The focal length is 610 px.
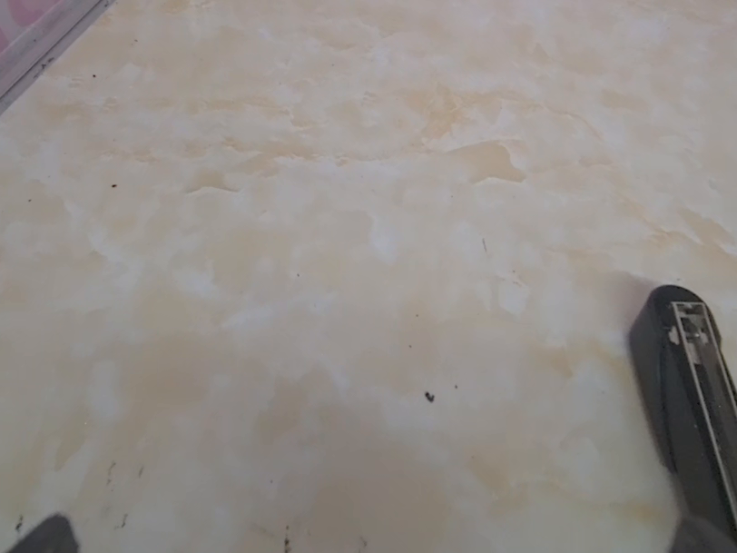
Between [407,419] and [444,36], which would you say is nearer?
[407,419]

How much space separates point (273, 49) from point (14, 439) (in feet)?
0.798

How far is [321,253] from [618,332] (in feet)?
0.458

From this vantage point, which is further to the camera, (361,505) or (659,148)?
(659,148)

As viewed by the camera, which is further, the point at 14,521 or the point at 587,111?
the point at 587,111

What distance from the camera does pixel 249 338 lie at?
26.8 cm

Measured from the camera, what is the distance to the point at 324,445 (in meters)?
0.245

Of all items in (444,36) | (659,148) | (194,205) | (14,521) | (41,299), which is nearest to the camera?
(14,521)

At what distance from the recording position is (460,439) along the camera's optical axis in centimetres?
24.9

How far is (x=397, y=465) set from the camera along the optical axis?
0.797 feet

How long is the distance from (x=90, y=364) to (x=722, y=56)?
0.407 m

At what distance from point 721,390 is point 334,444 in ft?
0.485

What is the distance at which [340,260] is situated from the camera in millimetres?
291

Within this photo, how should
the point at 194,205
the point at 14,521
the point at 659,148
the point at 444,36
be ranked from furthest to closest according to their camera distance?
the point at 444,36, the point at 659,148, the point at 194,205, the point at 14,521

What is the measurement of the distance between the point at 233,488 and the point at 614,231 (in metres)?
0.210

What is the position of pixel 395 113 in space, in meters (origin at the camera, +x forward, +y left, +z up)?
(0.345, -0.015, 0.089)

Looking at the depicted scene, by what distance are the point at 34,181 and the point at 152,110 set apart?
71 mm

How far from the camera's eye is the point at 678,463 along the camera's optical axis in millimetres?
238

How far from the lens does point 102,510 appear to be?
0.755 ft

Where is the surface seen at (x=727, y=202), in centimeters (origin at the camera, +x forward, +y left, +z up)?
(32.0, -18.9, 3.8)

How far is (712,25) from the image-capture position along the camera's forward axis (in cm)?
40.4

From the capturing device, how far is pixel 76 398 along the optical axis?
25.1 centimetres

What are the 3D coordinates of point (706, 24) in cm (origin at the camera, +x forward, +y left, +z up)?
(40.3, -23.2, 16.3)
